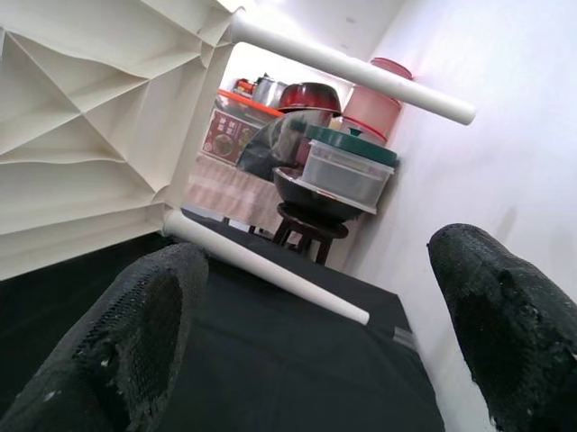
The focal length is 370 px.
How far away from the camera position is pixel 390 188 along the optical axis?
3.891ft

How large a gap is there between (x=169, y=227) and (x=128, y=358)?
59.5 cm

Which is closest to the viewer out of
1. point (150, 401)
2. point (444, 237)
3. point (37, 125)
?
point (150, 401)

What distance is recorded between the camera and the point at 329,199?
1157mm

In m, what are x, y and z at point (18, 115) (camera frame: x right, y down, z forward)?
(-0.226, -0.081, 0.307)

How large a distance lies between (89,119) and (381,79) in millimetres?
385

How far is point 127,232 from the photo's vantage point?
540 millimetres

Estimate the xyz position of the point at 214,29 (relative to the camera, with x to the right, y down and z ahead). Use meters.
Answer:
(-0.100, -0.251, 0.500)

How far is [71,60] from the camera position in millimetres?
325

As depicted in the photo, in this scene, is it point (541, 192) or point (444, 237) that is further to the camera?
point (541, 192)

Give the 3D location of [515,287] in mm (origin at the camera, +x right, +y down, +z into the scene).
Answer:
(42, 14, 67)

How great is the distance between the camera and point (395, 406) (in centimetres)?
44.9

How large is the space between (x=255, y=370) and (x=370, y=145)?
2.851 feet

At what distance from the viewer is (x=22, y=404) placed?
0.054 m

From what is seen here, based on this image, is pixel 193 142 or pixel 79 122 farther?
pixel 193 142

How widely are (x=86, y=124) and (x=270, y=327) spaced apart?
0.338 meters

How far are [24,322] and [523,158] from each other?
2.142 feet

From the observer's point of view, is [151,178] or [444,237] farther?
[151,178]

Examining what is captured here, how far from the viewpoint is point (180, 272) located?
0.082 m

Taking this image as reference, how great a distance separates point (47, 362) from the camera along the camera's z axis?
58mm

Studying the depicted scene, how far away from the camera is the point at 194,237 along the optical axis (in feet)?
2.083

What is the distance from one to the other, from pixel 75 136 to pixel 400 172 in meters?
0.961

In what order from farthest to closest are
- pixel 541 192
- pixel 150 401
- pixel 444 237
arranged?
1. pixel 541 192
2. pixel 444 237
3. pixel 150 401
